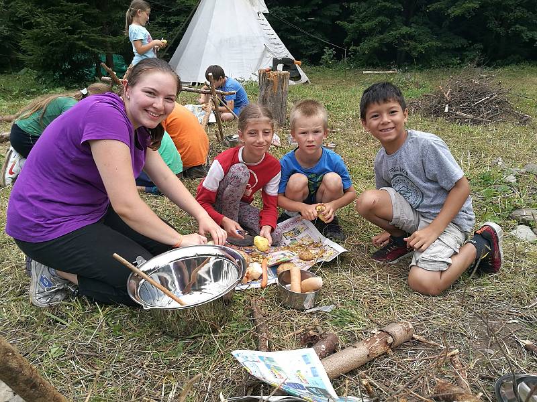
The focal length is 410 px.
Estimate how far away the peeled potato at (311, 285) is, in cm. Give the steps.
Edges: (300, 285), (322, 283)
Real size ≈ 11.5 cm
Size in pixels = √((322 - 300)² + (285 - 283)²) = 22 px
Distance from the camera = focal length × real size / size in pixels = 410 × 11.5 / 22 = 214.3 cm
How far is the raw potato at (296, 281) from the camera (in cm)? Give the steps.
Edges: (295, 266), (296, 292)
Real size ≈ 13.9 cm
Size in pixels = √((296 - 295)² + (292 - 266)²) = 26 px
Distance from the camera = focal length × real size / size in pixels = 410 × 13.9 / 26 = 219.2 cm
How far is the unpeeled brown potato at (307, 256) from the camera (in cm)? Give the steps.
Edges: (298, 255), (314, 255)
Real size ≈ 10.1 cm
Size in pixels = 314 - 298 = 16 px
Distance from the camera = focal length × real size / size in pixels = 410 × 10.1 / 16 = 258.8 cm
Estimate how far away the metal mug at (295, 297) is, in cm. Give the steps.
Edges: (277, 290), (320, 290)
Real size ≈ 22.2 cm
Size in pixels = 320 - 277 = 43 px
Distance from the camera = focal length × real size / size in pixels = 410 × 22.2 / 43 = 211.7 cm
